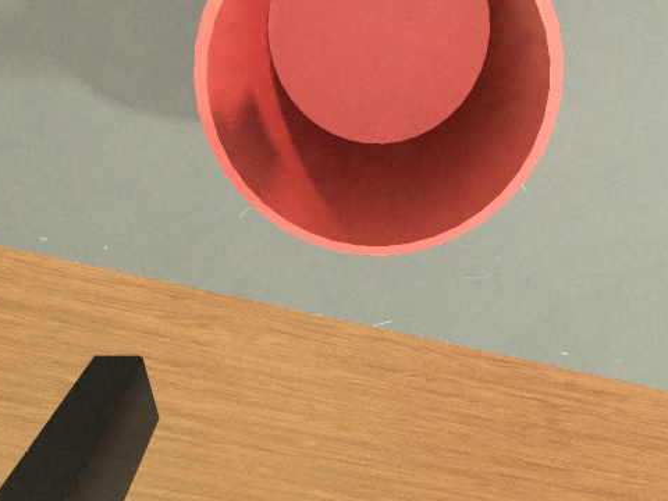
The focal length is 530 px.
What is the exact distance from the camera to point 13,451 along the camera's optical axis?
5.670ft

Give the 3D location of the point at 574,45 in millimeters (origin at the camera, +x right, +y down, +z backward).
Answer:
(92, -78, -200)

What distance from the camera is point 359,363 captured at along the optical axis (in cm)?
142.9

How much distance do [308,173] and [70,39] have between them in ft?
0.378

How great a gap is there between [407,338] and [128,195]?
3.887 ft

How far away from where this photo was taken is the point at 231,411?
5.122 feet

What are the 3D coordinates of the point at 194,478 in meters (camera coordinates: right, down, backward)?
(-0.446, 0.730, -1.739)

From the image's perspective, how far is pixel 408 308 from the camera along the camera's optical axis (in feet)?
0.889

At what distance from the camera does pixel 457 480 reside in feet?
5.442

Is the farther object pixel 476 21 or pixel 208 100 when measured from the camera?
pixel 476 21

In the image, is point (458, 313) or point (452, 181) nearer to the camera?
point (452, 181)

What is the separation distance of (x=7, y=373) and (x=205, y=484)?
0.681m

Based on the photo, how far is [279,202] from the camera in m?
0.154

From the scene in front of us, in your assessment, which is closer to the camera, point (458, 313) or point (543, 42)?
point (543, 42)

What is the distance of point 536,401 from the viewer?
1.455 metres

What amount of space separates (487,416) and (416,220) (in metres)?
1.483

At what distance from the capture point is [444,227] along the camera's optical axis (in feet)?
0.492
